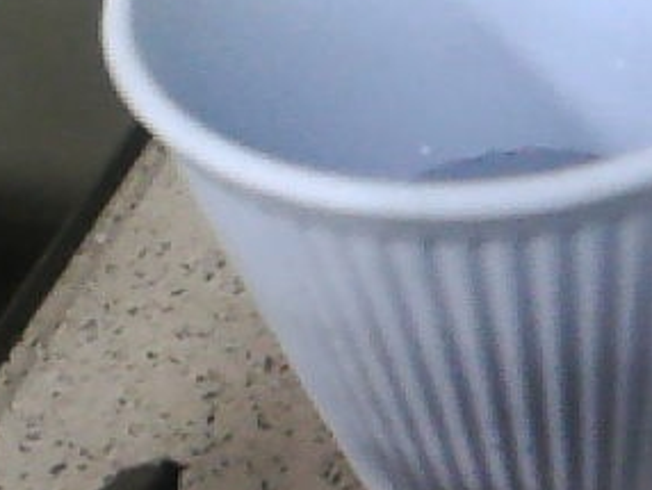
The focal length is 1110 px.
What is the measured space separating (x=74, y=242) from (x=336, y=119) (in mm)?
115

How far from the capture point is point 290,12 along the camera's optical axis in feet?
0.487

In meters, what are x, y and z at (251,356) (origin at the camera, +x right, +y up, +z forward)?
(-0.014, -0.022, 0.228)

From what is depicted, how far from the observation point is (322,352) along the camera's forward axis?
0.124 metres

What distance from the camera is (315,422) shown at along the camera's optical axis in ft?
0.698

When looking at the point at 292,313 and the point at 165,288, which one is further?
the point at 165,288

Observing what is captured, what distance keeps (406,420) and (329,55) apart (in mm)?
55

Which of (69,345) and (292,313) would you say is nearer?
(292,313)

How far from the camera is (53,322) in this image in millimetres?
245

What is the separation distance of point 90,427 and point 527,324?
13.6 cm

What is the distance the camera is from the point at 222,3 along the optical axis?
0.454 ft

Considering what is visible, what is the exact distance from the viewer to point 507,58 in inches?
6.32

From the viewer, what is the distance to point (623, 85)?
15.1 centimetres

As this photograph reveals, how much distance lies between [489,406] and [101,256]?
0.506 feet

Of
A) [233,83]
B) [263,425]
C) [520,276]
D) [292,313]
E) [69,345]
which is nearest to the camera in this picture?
[520,276]

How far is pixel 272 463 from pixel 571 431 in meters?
0.095

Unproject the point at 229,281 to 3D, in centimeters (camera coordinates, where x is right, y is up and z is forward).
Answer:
(-2.0, -0.8, 24.3)

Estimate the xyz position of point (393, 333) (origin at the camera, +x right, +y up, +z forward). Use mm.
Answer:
(7, -9, 110)

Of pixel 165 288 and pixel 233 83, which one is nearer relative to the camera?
pixel 233 83

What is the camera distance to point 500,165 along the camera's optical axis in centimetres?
16.7

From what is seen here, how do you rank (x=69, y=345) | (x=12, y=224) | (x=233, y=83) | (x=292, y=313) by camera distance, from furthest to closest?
(x=12, y=224) → (x=69, y=345) → (x=233, y=83) → (x=292, y=313)

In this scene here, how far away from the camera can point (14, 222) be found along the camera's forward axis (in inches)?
10.25

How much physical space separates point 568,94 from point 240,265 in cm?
6.0
